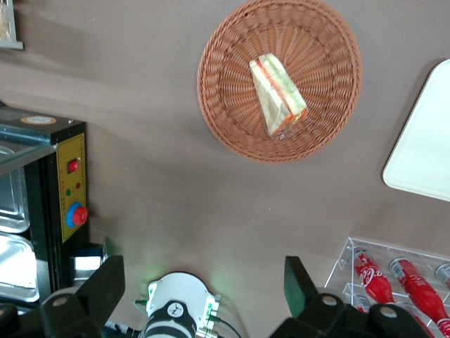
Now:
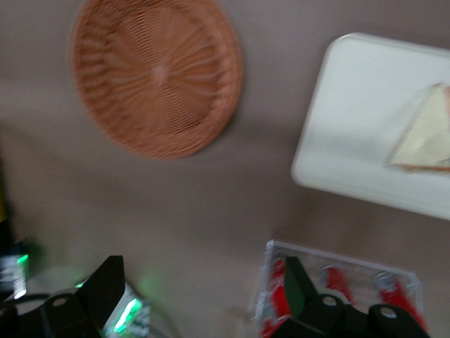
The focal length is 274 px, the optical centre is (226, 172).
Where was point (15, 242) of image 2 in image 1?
[94, 243]
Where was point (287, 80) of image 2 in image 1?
[390, 96]
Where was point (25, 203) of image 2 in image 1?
[107, 205]
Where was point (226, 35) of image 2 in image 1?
[354, 56]
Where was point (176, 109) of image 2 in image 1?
hidden
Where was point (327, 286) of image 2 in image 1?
[404, 275]
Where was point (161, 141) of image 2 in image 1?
[269, 148]
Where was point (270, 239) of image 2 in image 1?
[349, 236]
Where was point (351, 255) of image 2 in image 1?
[420, 248]
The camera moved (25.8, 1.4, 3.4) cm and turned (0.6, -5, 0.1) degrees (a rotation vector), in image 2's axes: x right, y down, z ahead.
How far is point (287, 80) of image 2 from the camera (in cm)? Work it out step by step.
In image 1: (390, 96)
Lens distortion: small
With the camera's turn undone = (390, 96) rotated by (-0.6, 5, -0.1) degrees = (424, 94)
Shift in x = 424 - 287 = 137 px
Pixels from centre = 424 - 226 = 198 px
Depth = (focal length * move right - pixels from centre * move ahead) / shift = (274 * 25.8 - 198 * 3.4) / 137 = (7069.2 - 673.2) / 137 = 6396 / 137 = 46.7 cm
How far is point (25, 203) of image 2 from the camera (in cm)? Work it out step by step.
In image 1: (107, 205)
Lens distortion: small
With the camera's turn undone = (107, 205) rotated by (-0.6, 5, -0.1) degrees = (134, 207)
Shift in x = 134 - 25 = 109 px
Pixels from centre = 134 - 226 = -92 px
Depth = (focal length * move right - pixels from centre * move ahead) / shift = (274 * 25.8 - (-92) * 3.4) / 109 = (7069.2 - (-312.8)) / 109 = 7382 / 109 = 67.7 cm
